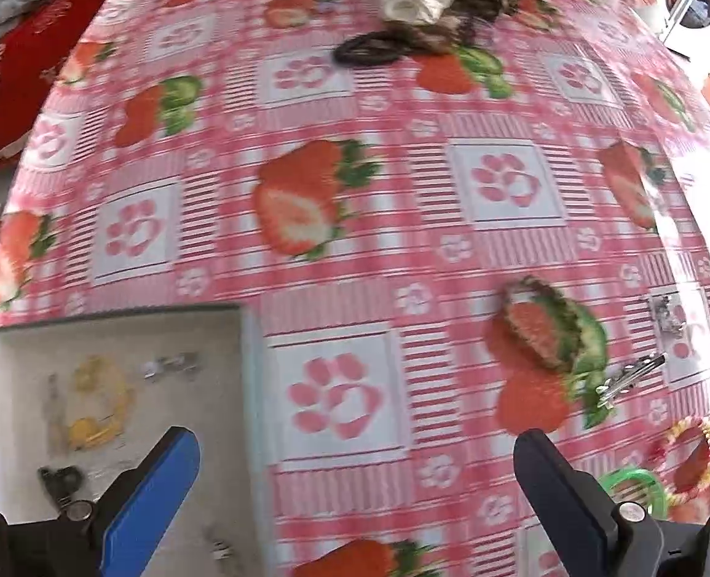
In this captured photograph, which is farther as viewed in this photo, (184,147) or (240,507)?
(184,147)

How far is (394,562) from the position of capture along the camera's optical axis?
0.16 metres

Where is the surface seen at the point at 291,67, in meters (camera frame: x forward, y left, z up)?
(0.269, 0.051, 0.181)

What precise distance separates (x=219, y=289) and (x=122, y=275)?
0.07 meters

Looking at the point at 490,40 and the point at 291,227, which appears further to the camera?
the point at 490,40

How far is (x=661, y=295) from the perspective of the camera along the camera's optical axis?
0.20 m

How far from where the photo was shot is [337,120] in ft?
0.81

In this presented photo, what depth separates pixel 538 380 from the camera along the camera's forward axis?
18.8 centimetres

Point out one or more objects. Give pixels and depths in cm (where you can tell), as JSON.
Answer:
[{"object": "strawberry tablecloth", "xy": [352, 246], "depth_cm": 21.5}, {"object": "gold chain", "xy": [97, 406]}, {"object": "white tray", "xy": [254, 393]}]

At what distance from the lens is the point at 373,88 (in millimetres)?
257

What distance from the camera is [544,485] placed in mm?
81

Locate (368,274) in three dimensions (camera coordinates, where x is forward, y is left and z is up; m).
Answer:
(0.209, -0.007, 0.008)

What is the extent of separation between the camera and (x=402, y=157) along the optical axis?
23.4 centimetres

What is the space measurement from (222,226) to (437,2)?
0.28 metres

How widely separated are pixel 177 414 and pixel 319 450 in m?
0.08

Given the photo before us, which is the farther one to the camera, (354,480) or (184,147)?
(184,147)

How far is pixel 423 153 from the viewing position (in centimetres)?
23.6

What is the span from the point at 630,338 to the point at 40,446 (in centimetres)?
39.4
